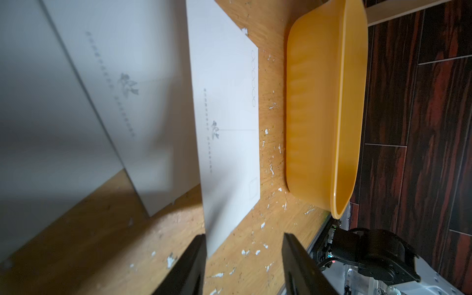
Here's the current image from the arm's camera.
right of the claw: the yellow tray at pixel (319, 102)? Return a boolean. true
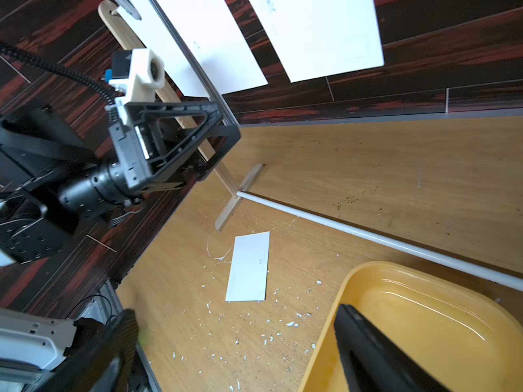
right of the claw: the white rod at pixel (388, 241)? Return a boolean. true
